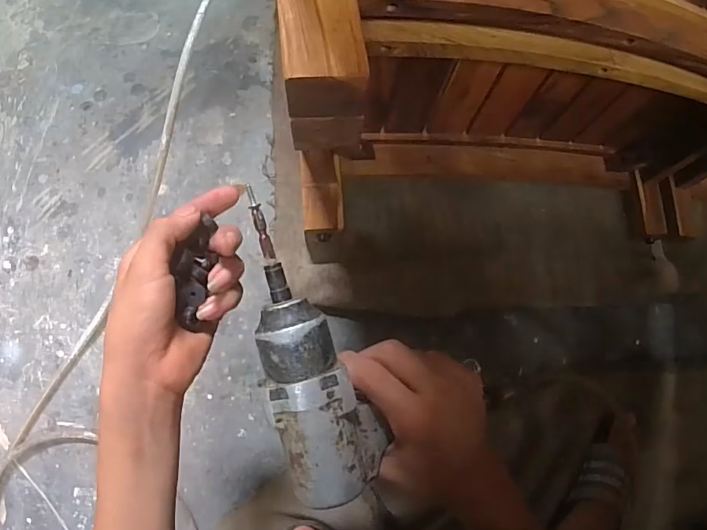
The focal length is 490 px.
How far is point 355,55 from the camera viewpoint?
0.788ft

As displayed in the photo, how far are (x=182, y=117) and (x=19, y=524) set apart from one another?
61.3 cm

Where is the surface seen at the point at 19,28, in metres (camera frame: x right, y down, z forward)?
(-0.537, -0.444, 0.621)

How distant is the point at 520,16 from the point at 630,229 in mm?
442

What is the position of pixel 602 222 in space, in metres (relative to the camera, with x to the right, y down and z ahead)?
(0.346, -0.065, 0.598)

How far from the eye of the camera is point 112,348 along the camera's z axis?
0.823 ft

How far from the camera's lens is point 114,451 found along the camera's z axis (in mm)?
252

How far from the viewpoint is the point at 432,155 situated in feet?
1.88

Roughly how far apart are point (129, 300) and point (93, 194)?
0.40 meters

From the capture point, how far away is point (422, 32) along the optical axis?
310 millimetres

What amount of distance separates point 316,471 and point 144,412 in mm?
109

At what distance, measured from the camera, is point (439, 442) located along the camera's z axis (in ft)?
0.90

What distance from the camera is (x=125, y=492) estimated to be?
252 millimetres

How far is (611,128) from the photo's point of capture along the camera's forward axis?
0.54 meters

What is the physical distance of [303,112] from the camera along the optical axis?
26.9 centimetres

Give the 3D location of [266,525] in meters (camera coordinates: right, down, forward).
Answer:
(-0.090, 0.307, 0.505)
